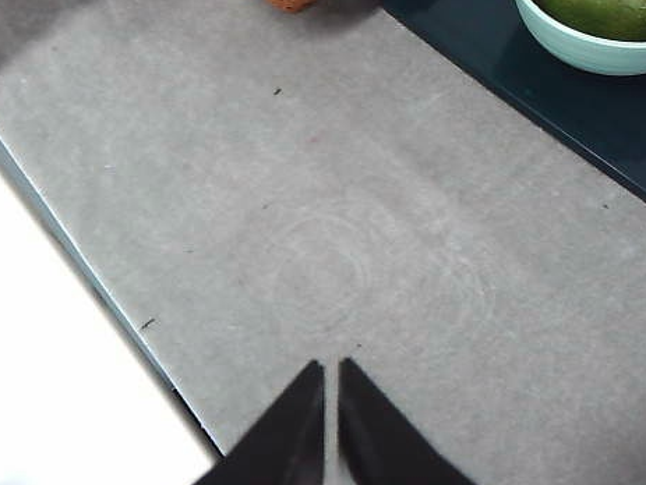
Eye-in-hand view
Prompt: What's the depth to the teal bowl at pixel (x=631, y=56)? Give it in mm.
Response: ~289 millimetres

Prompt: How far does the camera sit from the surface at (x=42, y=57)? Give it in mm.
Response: ~437 millimetres

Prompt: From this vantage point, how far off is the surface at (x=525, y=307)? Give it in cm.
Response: ~31.0 centimetres

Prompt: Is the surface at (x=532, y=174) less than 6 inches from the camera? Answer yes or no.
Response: No

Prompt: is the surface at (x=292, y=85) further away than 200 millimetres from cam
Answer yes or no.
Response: Yes

